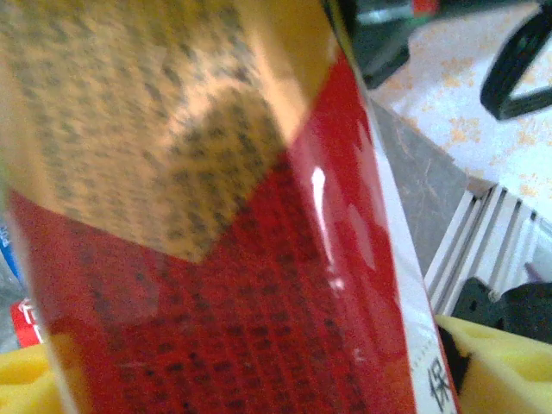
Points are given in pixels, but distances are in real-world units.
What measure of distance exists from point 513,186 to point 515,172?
0.089ft

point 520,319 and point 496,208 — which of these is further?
point 496,208

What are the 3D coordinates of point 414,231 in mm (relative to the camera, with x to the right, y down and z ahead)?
(197, 33, 467)

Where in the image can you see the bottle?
(258, 302)

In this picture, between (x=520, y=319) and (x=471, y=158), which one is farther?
(x=471, y=158)

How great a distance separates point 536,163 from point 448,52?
22.2 centimetres

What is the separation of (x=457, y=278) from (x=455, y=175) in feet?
0.633

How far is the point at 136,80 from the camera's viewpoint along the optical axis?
0.053 meters

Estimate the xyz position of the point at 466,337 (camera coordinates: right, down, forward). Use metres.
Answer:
(0.047, 0.031, 0.081)

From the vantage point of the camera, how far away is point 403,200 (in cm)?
48.6

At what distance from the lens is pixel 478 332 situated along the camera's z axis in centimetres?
7.9

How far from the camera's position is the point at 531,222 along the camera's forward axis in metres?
0.553

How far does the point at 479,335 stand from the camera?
0.078 meters

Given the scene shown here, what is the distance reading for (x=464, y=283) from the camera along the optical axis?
442 mm

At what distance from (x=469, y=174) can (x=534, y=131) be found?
0.109 metres

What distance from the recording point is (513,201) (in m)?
0.566

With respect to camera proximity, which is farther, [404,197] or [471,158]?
[471,158]

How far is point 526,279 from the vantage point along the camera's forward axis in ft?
1.579
